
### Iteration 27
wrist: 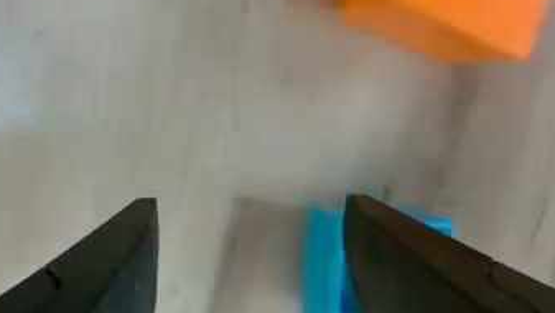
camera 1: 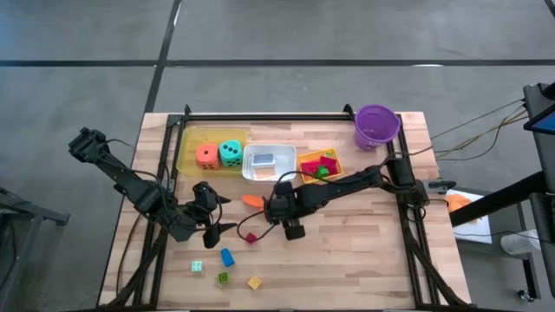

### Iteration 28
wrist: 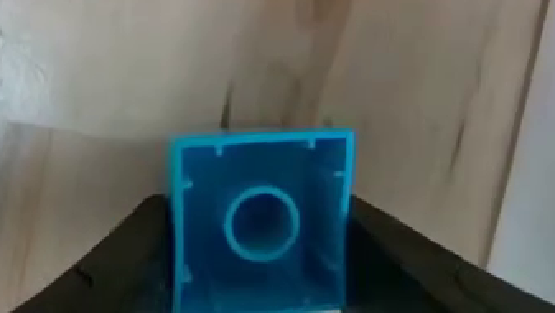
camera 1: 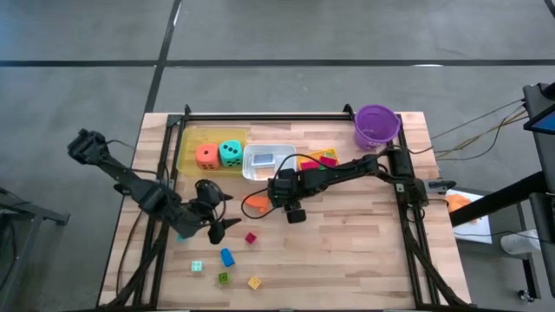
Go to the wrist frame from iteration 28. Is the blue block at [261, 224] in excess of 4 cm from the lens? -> yes
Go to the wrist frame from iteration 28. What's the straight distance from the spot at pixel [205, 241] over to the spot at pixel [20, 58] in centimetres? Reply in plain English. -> 5 cm or so.
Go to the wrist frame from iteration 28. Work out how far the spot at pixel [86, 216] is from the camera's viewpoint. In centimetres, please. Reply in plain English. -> It's roughly 10 cm from the lens.
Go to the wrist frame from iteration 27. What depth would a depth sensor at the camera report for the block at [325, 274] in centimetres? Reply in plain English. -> The depth is 14 cm.
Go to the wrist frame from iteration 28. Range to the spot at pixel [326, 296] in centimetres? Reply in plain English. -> Looks like 10 cm.
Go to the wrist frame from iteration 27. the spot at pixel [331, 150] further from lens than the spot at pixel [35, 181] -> yes
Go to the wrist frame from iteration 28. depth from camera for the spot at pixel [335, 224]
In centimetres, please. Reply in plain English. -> Looks like 10 cm.
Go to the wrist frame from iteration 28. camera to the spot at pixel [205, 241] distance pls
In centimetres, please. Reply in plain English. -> Approximately 10 cm.
